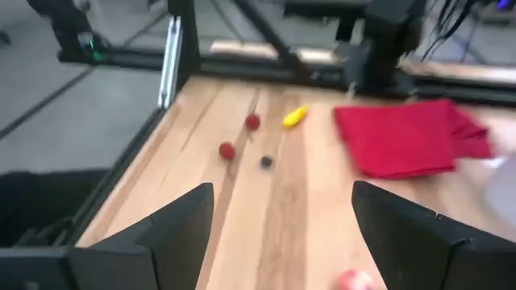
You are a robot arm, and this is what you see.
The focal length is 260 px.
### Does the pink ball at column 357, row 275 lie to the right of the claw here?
yes

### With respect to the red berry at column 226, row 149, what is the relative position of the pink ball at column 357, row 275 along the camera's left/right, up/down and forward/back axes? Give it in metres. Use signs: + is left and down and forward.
(-0.130, +0.110, -0.122)

